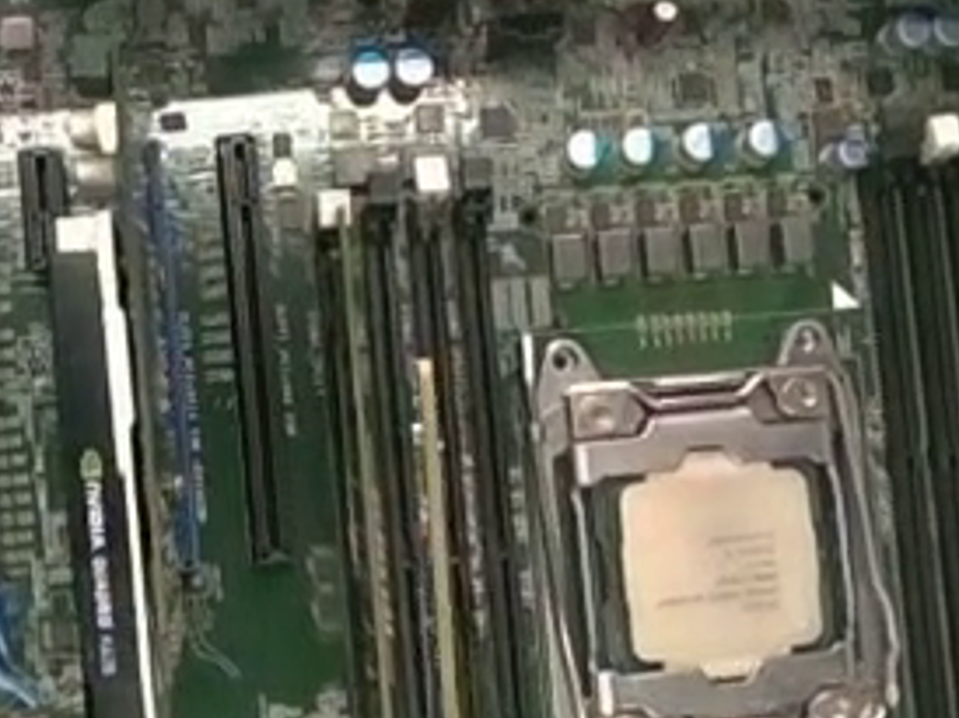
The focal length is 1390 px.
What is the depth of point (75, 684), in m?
0.289
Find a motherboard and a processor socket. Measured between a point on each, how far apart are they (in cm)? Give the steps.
Motherboard: pixel (281, 418), depth ≈ 29.5 cm
Processor socket: pixel (715, 600), depth ≈ 29.9 cm
Gap in the image plane ≈ 10.1 cm
Depth gap = 29.9 − 29.5 = 0.4 cm
Distance = √(gap in the image plane² + depth gap²) = √(10.1² + 0.4²) = 10.1 cm
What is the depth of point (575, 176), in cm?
30.6
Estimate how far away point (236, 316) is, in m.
0.289
